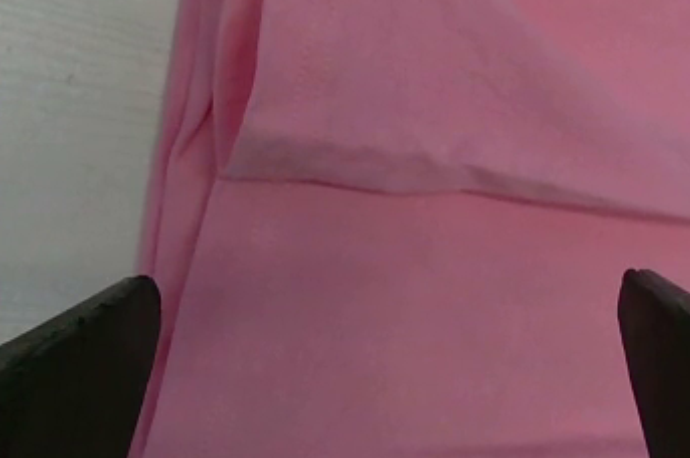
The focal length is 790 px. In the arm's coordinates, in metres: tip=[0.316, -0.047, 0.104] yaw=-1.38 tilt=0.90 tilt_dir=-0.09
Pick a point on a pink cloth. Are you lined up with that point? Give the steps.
Pink cloth: pixel (441, 123)
Spot straight below the gripper: (298, 238)
Offset right in the picture ≈ 0.036 m
Offset up in the picture ≈ 0.034 m
Picture right, in the arm's axes = (cos(yaw), sin(yaw)) = (cos(-1.38), sin(-1.38)) = (0.190, -0.982)
Picture up, in the arm's axes = (-sin(yaw), cos(yaw)) = (0.982, 0.190)
Move = offset right × picture right + offset up × picture up = 0.036 × (0.190, -0.982) + 0.034 × (0.982, 0.190) = (0.040, -0.029) m
Target = tip + move = (0.316, -0.047) + (0.040, -0.029) = (0.356, -0.076) m
Distance to move = √(0.040² + (-0.029)²) = 0.049 m
Lined up (within 0.02 m)? 0.049 ≥ 0.02, so no
